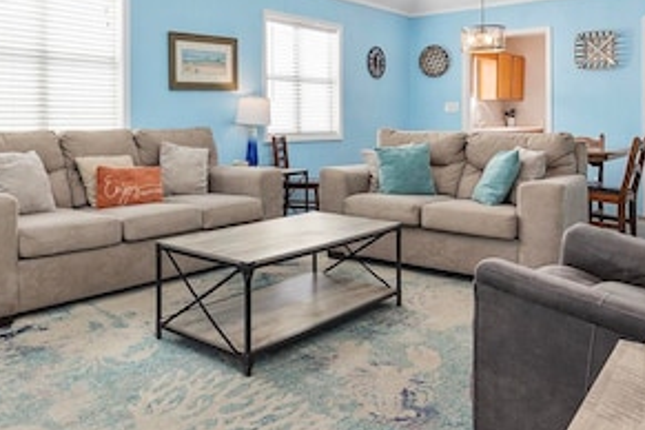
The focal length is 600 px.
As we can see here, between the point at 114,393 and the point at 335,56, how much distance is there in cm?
524

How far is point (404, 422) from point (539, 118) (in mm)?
7503

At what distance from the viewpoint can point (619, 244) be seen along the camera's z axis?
2544 millimetres

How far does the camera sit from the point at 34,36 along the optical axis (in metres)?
3.96

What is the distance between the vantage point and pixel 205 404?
2.35m

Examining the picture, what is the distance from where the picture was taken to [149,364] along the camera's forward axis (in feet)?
8.75

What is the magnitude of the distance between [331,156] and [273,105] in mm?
1042

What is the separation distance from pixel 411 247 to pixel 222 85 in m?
2.31

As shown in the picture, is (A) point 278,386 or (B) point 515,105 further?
(B) point 515,105

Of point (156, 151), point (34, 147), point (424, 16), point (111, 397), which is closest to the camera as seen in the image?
point (111, 397)

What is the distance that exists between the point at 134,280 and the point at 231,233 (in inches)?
35.2

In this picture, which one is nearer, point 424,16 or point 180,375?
point 180,375

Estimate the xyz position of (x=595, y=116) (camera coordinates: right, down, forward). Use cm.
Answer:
(296, -114, 702)

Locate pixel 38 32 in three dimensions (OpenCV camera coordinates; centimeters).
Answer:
(-204, -131, 398)

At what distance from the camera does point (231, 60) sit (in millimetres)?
5449

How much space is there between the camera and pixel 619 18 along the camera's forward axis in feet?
22.1

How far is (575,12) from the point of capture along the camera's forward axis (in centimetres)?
696

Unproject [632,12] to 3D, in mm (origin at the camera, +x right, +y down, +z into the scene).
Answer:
(3262, -2200, 6647)

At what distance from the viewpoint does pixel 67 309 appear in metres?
3.34

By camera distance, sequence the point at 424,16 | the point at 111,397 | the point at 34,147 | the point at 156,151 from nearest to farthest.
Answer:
the point at 111,397 < the point at 34,147 < the point at 156,151 < the point at 424,16

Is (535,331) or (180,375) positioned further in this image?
(180,375)

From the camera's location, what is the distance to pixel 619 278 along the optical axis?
252cm

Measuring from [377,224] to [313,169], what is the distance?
3358mm
